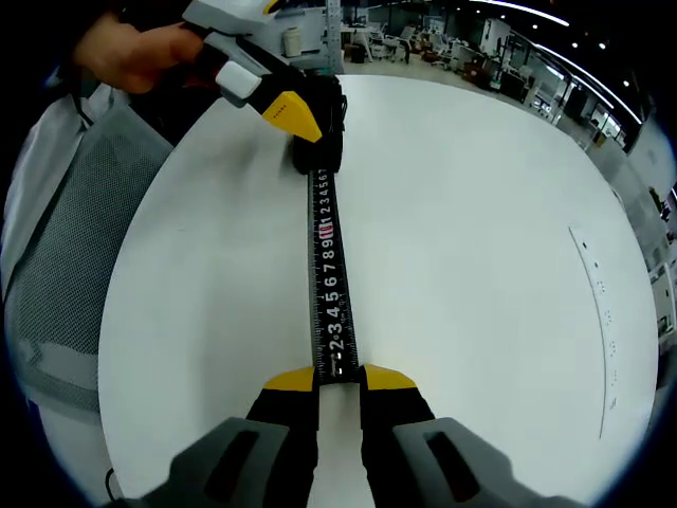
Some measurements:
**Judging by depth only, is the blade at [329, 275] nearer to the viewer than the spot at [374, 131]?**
yep

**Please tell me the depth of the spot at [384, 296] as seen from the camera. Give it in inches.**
Maybe 5.9in.

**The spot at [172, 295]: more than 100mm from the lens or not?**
yep

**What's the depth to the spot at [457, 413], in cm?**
11.0cm or so.

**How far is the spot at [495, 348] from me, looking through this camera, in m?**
The spot at [495, 348] sits about 0.128m away.

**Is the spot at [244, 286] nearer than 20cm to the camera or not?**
yep

